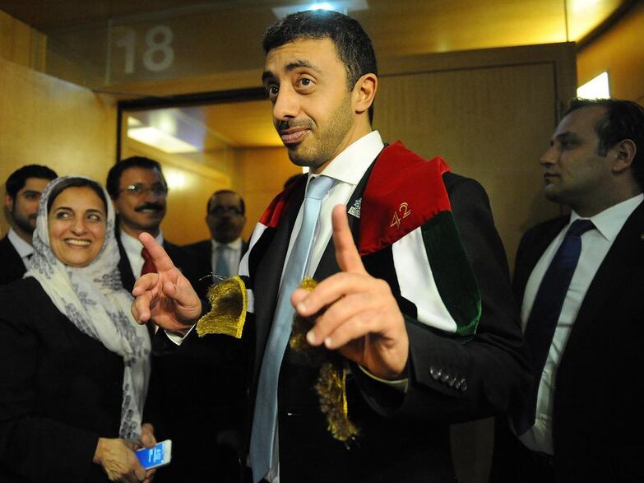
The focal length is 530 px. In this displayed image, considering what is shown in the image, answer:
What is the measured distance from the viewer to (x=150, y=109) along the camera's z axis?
3.15 metres

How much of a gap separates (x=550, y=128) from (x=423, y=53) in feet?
2.33

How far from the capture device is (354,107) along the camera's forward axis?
1.15m

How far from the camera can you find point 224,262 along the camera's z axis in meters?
3.56

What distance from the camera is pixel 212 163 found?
5.15m

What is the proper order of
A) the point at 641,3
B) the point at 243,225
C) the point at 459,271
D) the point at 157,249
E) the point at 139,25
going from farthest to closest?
the point at 243,225 > the point at 139,25 > the point at 641,3 > the point at 157,249 > the point at 459,271

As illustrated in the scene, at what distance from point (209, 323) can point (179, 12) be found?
7.99 ft

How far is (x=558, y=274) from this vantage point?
1794 mm

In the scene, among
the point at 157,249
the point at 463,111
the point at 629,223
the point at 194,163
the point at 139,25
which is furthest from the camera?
the point at 194,163

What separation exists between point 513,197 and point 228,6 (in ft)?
5.92

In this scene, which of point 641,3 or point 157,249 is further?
point 641,3

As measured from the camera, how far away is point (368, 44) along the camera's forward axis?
1193mm

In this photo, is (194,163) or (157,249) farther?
(194,163)

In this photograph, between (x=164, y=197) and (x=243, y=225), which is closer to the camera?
(x=164, y=197)

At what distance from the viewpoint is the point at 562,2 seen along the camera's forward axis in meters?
2.45

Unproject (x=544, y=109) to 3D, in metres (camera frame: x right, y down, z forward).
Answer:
(1.02, -0.61, 2.45)

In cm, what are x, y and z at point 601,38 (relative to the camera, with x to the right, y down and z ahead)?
(122, -88, 232)

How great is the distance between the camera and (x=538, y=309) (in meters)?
1.78

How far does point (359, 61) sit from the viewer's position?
1.16 m

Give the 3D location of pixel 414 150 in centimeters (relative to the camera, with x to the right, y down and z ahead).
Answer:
(45, -45, 261)

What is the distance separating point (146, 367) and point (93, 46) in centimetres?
211

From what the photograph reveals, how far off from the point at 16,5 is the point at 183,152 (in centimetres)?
202
